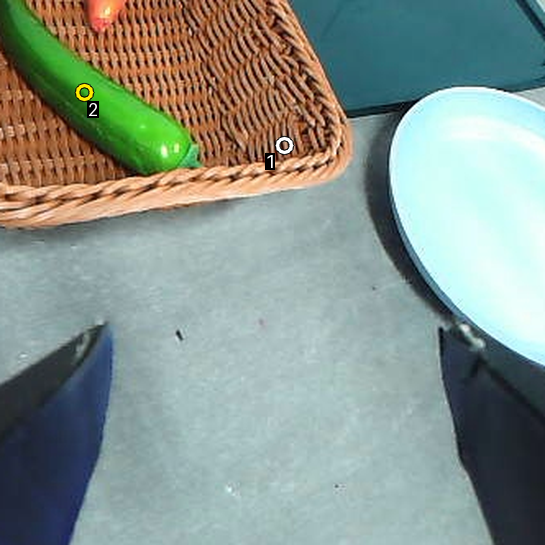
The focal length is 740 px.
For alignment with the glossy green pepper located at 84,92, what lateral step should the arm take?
Just about 9.1 cm to the left.
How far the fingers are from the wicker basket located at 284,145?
25.1 cm away.
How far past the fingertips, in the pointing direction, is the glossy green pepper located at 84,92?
22.9 cm along the approach axis.
